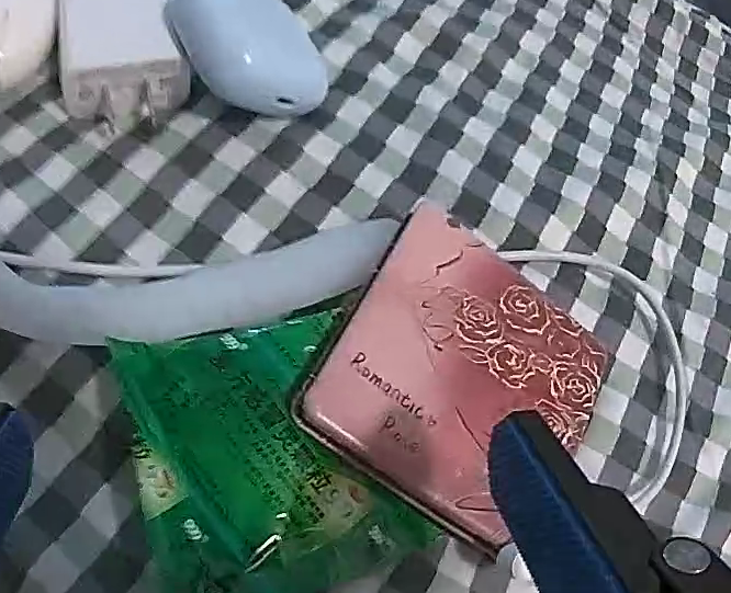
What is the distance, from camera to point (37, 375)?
14.8cm

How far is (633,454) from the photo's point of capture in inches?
6.75

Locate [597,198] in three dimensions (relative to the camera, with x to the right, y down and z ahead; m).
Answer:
(0.076, -0.030, 0.210)

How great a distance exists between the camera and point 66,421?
0.475 feet

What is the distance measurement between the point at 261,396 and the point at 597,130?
157mm

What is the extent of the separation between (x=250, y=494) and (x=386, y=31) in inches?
6.67

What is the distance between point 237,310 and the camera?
0.156 meters

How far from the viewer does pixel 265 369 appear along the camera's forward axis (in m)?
0.146

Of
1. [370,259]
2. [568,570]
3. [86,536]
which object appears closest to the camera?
[568,570]

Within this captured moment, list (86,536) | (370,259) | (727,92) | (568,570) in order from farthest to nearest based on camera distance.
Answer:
(727,92) → (370,259) → (86,536) → (568,570)

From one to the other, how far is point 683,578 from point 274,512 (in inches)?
3.33

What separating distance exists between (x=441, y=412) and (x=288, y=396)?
0.110 feet

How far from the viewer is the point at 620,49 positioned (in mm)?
254

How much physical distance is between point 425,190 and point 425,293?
0.177 ft

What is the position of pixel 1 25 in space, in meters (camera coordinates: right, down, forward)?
(-0.110, -0.082, 0.173)

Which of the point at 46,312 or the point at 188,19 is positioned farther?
the point at 188,19

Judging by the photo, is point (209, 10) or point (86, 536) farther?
point (209, 10)

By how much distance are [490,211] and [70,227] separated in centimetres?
12.0

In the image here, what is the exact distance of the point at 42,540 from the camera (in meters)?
0.127

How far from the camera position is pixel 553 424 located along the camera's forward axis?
0.515 feet

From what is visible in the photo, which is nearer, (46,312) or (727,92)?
(46,312)

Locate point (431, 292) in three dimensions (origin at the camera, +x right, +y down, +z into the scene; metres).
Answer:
(0.015, -0.001, 0.156)

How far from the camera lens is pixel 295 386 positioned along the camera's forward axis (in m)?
0.144
